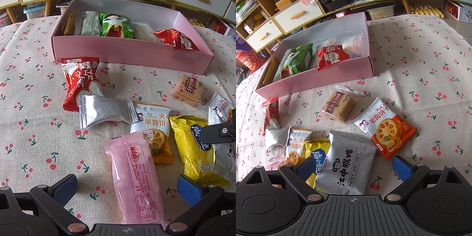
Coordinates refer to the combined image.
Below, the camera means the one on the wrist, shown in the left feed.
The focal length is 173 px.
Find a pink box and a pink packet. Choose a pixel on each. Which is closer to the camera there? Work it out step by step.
Pink box: pixel (128, 51), depth ≈ 22.3 cm
Pink packet: pixel (135, 178), depth ≈ 13.6 cm
Compare the depths: 13.6 < 22.3
Closer: pink packet
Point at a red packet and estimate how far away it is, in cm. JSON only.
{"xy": [80, 83], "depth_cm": 18.1}
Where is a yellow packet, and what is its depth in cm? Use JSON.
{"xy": [193, 150], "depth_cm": 16.6}
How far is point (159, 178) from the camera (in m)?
0.17
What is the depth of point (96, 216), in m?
0.14
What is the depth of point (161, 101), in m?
0.22
